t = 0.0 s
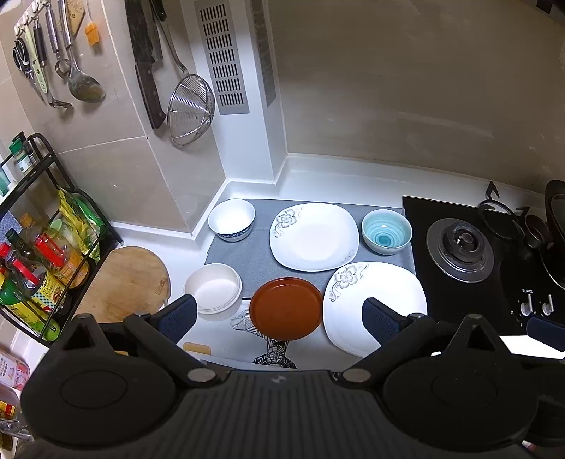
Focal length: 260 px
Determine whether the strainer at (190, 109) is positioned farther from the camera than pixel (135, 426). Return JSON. {"value": true}
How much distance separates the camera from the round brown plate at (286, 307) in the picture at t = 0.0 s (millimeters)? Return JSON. {"value_mm": 523}
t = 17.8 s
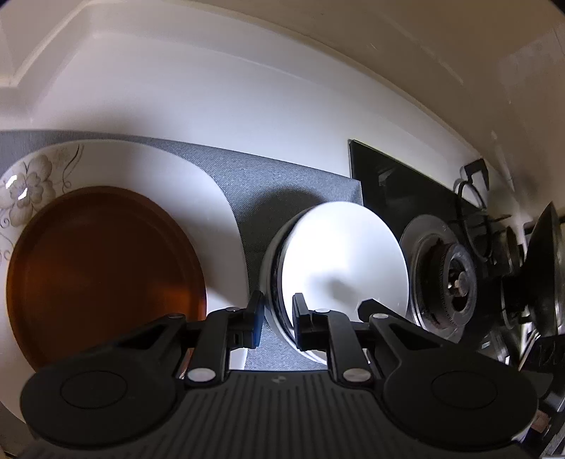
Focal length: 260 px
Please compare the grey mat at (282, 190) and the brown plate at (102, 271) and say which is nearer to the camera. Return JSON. {"value": "brown plate"}
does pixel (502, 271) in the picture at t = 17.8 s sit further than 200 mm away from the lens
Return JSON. {"value": true}
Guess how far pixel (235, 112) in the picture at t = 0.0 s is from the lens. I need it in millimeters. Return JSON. {"value_mm": 595}
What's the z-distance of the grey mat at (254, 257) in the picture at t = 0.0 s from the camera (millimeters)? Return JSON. {"value_mm": 626}
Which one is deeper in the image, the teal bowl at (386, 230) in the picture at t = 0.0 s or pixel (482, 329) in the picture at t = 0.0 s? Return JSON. {"value": "teal bowl at (386, 230) in the picture at t = 0.0 s"}
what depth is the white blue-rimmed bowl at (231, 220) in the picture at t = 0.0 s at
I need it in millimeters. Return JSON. {"value_mm": 655}
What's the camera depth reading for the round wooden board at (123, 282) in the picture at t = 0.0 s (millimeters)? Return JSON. {"value_mm": 603}
